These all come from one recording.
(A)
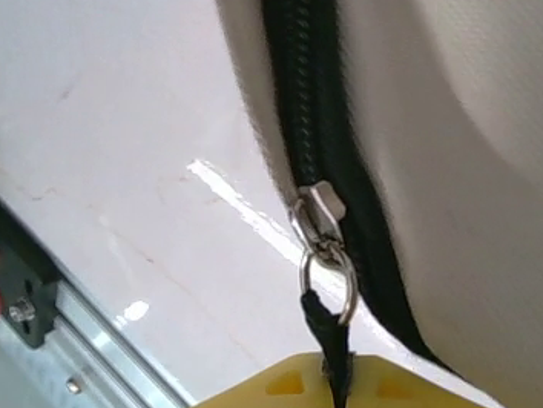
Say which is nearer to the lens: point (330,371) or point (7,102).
Point (330,371).
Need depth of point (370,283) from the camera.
About 140 mm.
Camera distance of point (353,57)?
About 136 mm.
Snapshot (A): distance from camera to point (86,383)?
About 343 mm.
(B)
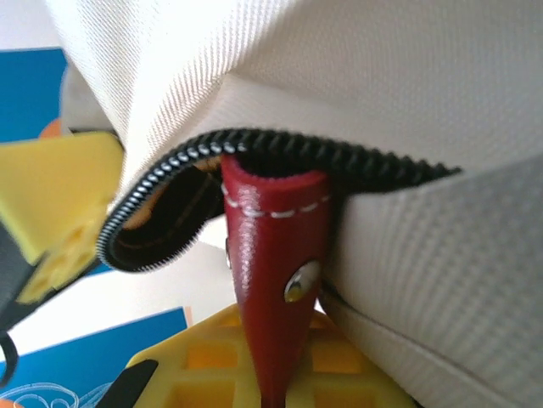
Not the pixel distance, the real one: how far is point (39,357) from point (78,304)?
About 126 mm.
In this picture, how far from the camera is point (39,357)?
About 652 mm.
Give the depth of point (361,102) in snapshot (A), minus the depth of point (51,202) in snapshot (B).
44 mm.
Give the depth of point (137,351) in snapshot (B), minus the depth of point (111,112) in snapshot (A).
490 mm.
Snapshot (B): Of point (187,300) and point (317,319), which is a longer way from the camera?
Point (187,300).
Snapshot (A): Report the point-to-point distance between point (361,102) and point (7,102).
About 204 mm.
